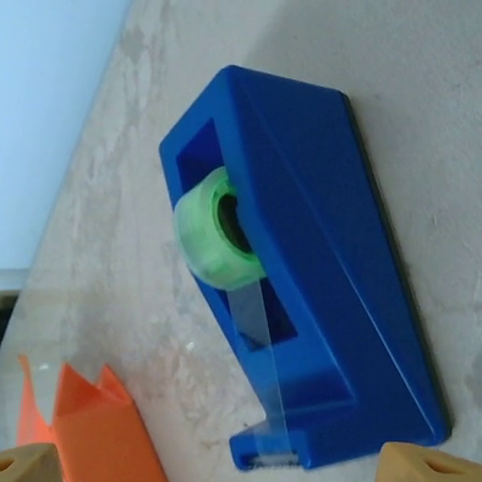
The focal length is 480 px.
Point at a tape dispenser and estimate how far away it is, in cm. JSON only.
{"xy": [317, 294], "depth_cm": 16.5}
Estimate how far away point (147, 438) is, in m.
0.381
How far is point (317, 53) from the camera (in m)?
0.225
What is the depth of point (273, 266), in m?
0.166
